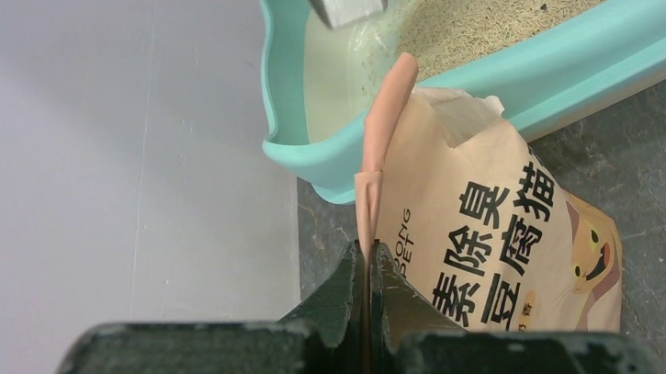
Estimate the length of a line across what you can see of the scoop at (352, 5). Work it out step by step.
Actual size ≈ 6.3 cm
Edges: (310, 5), (387, 5)
Apparent size = 387 − 310 = 77 px
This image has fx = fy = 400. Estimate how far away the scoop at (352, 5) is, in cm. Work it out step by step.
Distance = focal length × actual size ÷ apparent size = 400 × 6.3 ÷ 77 = 32.7 cm
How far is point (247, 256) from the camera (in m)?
0.607
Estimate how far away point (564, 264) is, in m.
0.226
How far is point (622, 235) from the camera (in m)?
0.324
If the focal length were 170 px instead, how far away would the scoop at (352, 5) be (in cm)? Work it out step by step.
Distance = focal length × actual size ÷ apparent size = 170 × 6.3 ÷ 77 = 13.9 cm
